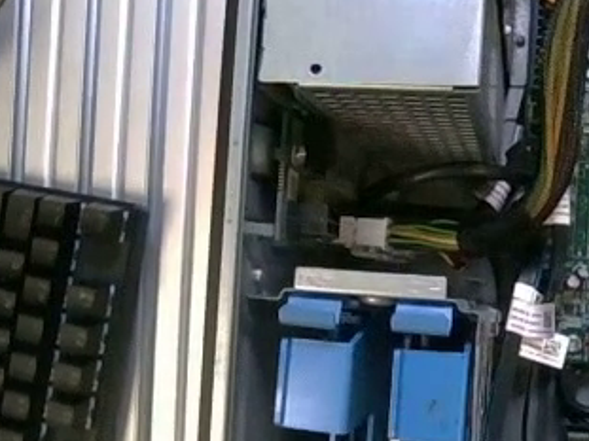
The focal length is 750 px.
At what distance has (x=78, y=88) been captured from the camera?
1.403ft

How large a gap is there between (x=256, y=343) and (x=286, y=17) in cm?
9.3

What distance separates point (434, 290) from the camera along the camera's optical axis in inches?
8.04

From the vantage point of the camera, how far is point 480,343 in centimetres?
20.3

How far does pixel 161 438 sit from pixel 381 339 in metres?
0.20

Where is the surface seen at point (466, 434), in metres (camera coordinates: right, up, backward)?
(0.049, -0.061, -0.203)

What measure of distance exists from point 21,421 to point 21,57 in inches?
7.78

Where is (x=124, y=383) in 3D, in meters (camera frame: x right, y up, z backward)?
(-0.088, -0.086, -0.402)

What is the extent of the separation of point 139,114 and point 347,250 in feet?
0.59

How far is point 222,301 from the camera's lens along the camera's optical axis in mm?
209

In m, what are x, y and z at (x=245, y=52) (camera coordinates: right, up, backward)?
(-0.013, 0.046, -0.214)

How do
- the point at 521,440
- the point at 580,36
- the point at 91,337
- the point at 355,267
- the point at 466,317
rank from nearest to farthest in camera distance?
the point at 466,317 < the point at 580,36 < the point at 355,267 < the point at 521,440 < the point at 91,337

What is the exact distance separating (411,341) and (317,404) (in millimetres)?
32

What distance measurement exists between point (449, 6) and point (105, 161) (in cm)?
26.0

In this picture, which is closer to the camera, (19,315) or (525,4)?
(525,4)

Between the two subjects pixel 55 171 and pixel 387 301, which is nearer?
pixel 387 301

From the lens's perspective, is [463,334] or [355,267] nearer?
[463,334]

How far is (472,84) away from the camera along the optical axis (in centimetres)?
19.8

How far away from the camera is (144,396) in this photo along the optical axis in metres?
0.40

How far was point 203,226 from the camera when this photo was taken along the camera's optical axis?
40.1cm

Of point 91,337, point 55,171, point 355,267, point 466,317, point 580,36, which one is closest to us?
point 466,317

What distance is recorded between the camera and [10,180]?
0.41 metres

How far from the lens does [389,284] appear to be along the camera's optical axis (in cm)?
20.8
